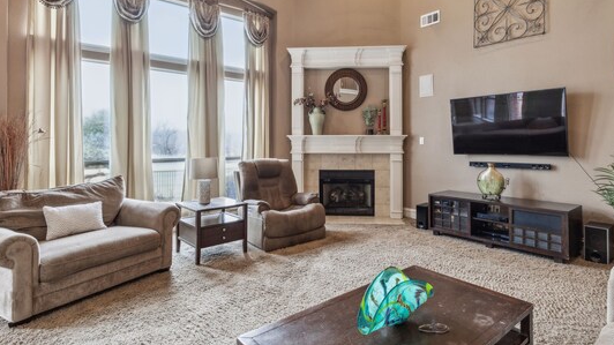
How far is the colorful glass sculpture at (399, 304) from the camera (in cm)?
143.3
